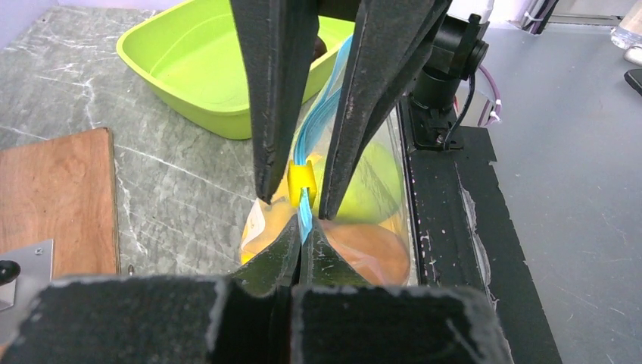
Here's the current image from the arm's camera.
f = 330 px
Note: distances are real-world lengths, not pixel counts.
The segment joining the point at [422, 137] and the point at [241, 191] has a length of 26.0 centimetres.
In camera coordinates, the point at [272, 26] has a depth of 8.2 centimetres.
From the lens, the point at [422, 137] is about 46.2 centimetres away.
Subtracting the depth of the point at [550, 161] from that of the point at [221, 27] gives 15.4 centimetres.
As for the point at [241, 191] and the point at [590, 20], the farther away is the point at [590, 20].
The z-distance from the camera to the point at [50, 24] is 63.9 centimetres.
